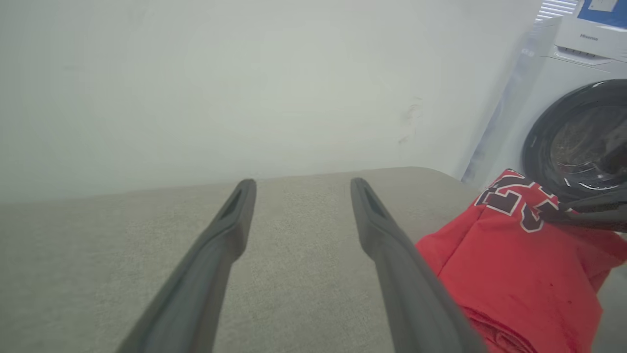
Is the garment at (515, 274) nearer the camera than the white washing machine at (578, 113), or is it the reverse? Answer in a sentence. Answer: Of the garment at (515, 274) and the white washing machine at (578, 113), the lower depth value goes to the garment.
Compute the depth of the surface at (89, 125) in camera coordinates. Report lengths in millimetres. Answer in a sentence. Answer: The distance between the lens and the surface at (89, 125) is 417 millimetres.
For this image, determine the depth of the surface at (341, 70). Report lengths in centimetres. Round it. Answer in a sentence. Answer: Seen from the camera, the surface at (341, 70) lies at a depth of 61 centimetres.
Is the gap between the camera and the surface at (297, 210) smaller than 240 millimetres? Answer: no
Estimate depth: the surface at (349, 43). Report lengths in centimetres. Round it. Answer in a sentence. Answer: The surface at (349, 43) is at a depth of 59 centimetres.
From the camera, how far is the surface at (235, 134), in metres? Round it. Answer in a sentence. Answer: The depth of the surface at (235, 134) is 0.55 metres.
